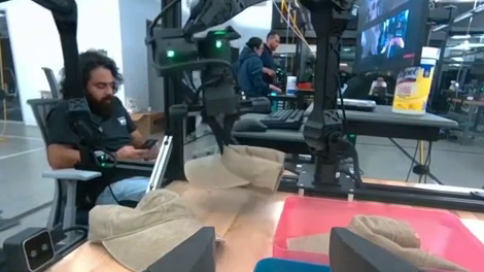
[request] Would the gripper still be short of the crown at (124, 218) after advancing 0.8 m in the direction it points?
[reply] no
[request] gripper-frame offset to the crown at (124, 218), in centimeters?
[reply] 19.2 left, then 16.7 down, then 34.8 forward
